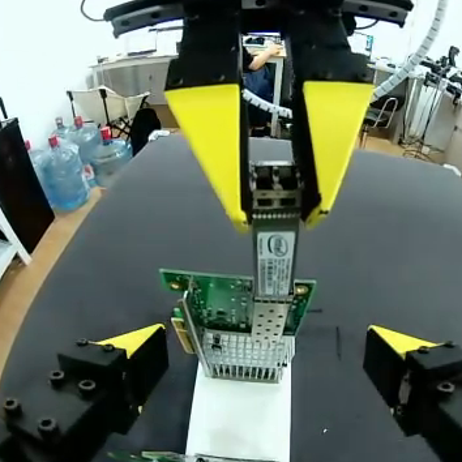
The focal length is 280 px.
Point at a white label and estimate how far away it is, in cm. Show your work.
Location: (276, 246)
Opposite edges: (257, 264), (291, 264)
Span in pixels = 291 − 257 = 34 px
Real span ≈ 1.1 cm
Depth = focal length × real span / span in pixels = 280 × 1.1 / 34 = 9.1 cm
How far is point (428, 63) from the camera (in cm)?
167.2
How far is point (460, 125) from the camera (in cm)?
149.2
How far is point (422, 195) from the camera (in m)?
0.433
